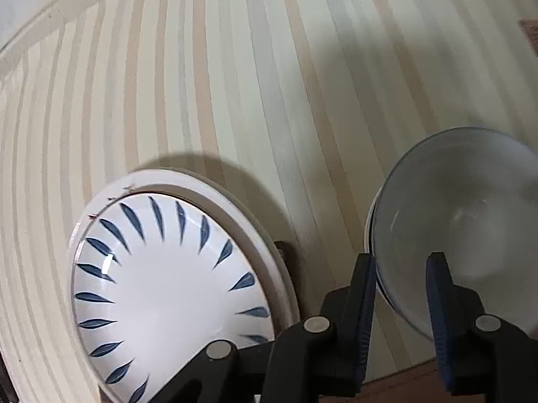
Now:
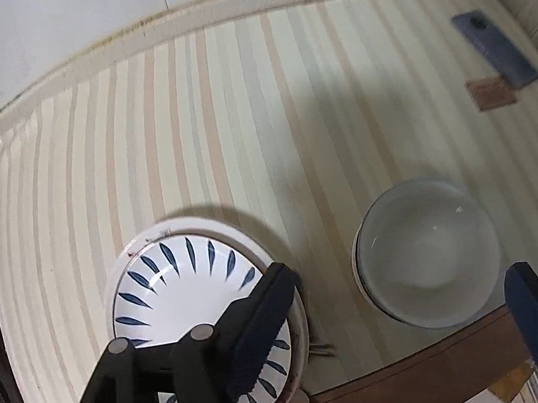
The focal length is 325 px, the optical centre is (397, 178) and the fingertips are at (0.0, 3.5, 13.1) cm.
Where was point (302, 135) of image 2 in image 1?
[313, 70]
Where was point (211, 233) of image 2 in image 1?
[183, 191]
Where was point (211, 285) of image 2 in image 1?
[182, 257]
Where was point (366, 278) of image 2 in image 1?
[378, 259]
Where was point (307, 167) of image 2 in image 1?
[316, 110]
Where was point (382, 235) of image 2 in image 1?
[408, 206]
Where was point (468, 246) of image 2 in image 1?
[522, 224]
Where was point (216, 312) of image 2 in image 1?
[188, 292]
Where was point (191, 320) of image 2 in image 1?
[160, 300]
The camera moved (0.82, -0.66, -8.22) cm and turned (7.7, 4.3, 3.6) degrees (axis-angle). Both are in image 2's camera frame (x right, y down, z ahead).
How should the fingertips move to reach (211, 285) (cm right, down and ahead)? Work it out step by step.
In image 1: (182, 257)
Lens distortion: large, but it mostly cancels out here
With the camera's turn undone = (182, 257) rotated by (-7.7, -4.3, -3.6) degrees = (141, 327)
Shift in x = 141 - 211 = -70 px
Pixels from centre = 141 - 397 = -256 px
Depth = (focal length * move right - pixels from centre * move ahead) / shift = (325 * 0.82 - (-256) * (-8.22)) / (-70) = (266.5 - 2104.32) / (-70) = -1837.82 / (-70) = 26.3 cm
Right of the camera ≈ -17.8 cm
Down from the camera ≈ 10.3 cm
Offset = (right, down, depth) - fingertips = (-17.8, 10.3, 26.3) - (0.0, 3.5, 13.1) = (-17.8, 6.8, 13.2) cm
Between the fingers? no
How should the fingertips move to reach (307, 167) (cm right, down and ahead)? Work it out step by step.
In image 1: (316, 110)
Lens distortion: small
With the camera's turn undone = (316, 110) rotated by (-7.7, -4.3, -3.6) degrees = (288, 160)
Shift in x = 288 - 307 = -19 px
Pixels from centre = 288 - 397 = -109 px
Depth = (focal length * move right - pixels from centre * move ahead) / shift = (325 * 0.82 - (-109) * (-8.22)) / (-19) = (266.5 - 895.98) / (-19) = -629.48 / (-19) = 33.1 cm
Right of the camera ≈ -9.5 cm
Down from the camera ≈ -1.2 cm
Offset = (right, down, depth) - fingertips = (-9.5, -1.2, 33.1) - (0.0, 3.5, 13.1) = (-9.5, -4.7, 20.0) cm
Between the fingers? no
